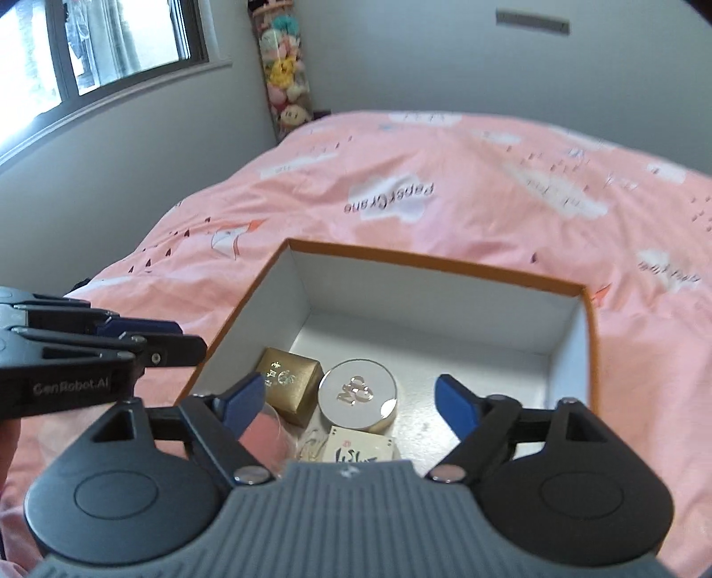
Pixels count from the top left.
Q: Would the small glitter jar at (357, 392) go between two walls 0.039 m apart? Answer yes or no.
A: No
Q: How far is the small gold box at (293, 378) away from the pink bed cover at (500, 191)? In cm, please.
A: Approx. 43.5 cm
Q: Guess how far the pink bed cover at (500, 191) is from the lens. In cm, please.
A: Approx. 49.2 cm
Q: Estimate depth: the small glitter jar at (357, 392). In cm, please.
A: Approx. 30.5 cm
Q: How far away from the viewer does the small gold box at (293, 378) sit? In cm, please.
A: Approx. 30.7 cm
